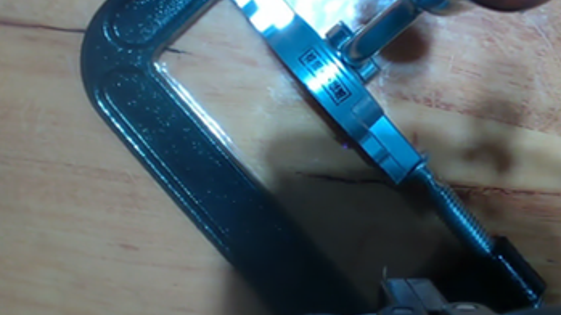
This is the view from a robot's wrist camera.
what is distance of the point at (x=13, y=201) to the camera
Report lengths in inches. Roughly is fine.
Approx. 18 inches.
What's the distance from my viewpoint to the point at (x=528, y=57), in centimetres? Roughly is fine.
Approx. 43 centimetres.
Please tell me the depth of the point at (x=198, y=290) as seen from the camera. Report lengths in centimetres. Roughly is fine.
Approx. 46 centimetres.
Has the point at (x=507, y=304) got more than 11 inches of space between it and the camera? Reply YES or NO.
YES.
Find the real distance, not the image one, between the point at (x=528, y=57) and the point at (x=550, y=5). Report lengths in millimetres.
Approx. 32 millimetres.
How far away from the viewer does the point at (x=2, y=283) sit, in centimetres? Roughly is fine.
Approx. 47 centimetres.
